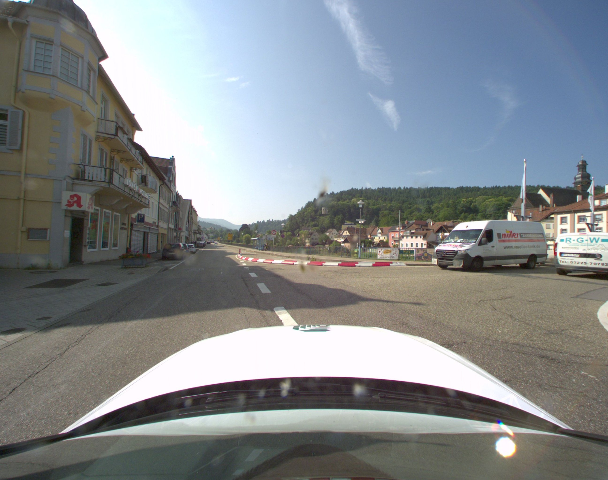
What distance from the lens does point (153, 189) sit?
2125 cm

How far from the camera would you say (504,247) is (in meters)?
11.5

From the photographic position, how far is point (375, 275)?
31.2 ft

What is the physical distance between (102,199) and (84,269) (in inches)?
200

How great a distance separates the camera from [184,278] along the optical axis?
9.00 metres

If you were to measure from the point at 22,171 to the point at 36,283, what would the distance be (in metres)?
5.96

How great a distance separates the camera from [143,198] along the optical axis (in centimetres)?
1731

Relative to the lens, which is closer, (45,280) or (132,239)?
(45,280)

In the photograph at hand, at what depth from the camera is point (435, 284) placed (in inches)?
296

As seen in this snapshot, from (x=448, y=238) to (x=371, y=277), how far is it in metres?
6.71

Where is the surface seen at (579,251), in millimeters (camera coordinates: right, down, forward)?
(10795, 497, 9073)

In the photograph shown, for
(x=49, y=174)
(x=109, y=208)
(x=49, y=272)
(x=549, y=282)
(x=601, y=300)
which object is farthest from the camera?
(x=109, y=208)

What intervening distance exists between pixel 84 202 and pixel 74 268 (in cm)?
309

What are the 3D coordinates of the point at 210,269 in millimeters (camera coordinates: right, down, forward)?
(-5092, 1602, 11839)

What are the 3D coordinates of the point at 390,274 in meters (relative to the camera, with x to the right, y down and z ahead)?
(3.50, 1.51, 9.66)

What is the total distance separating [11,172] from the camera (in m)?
9.73

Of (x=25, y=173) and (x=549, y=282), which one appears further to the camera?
(x=25, y=173)

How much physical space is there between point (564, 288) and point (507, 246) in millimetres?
5489

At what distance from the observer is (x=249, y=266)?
1417 centimetres

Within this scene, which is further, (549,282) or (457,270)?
(457,270)

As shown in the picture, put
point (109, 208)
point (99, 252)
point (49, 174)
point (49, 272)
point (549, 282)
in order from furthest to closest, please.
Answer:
1. point (109, 208)
2. point (99, 252)
3. point (49, 174)
4. point (49, 272)
5. point (549, 282)

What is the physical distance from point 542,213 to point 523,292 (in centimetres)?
9098

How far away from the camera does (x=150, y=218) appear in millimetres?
25426
